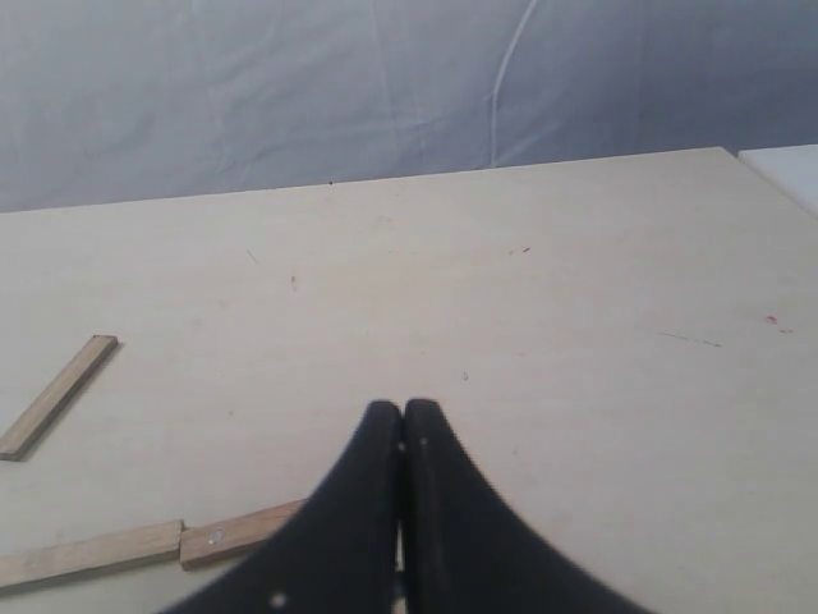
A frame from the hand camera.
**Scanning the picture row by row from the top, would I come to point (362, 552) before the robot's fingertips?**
no

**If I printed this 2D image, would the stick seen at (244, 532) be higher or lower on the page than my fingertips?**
lower

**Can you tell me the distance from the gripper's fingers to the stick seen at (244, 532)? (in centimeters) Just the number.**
23.3

